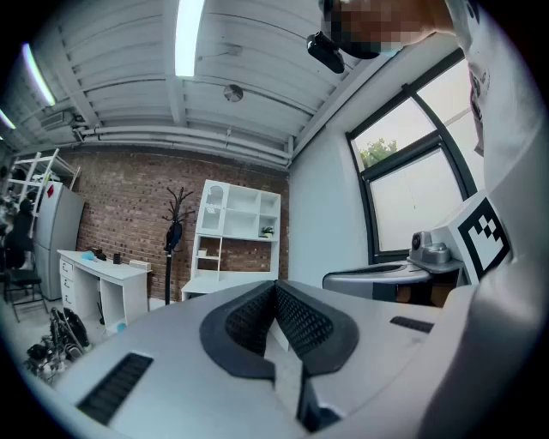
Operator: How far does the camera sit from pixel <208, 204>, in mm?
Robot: 1437
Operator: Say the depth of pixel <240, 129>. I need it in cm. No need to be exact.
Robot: 190
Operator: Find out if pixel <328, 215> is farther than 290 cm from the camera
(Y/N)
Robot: N
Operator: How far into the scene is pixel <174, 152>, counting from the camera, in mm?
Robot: 1705
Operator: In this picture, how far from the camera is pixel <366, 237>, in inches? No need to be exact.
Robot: 43
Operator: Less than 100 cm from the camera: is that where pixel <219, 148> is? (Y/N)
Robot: N
